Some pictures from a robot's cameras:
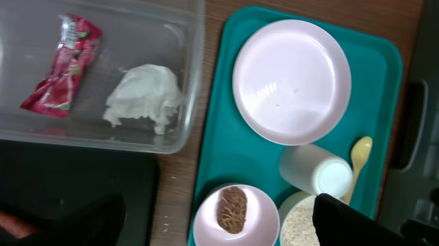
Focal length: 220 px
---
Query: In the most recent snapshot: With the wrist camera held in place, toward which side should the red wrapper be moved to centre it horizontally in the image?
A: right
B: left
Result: A
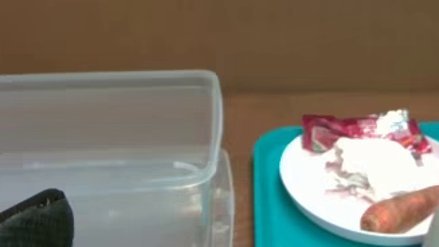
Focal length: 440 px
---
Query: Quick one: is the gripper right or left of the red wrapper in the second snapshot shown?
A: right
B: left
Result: B
